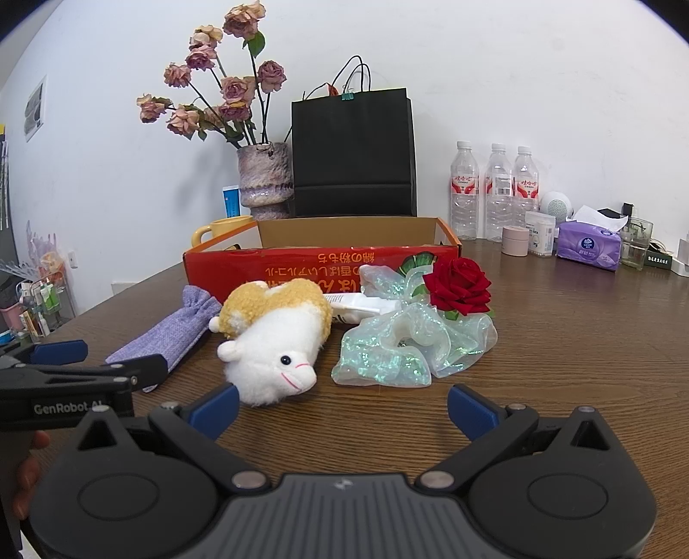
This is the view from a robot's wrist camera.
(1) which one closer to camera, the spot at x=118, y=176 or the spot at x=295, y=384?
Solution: The spot at x=295, y=384.
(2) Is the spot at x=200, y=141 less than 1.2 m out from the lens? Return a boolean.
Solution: True
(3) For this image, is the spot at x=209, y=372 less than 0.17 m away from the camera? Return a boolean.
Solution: False
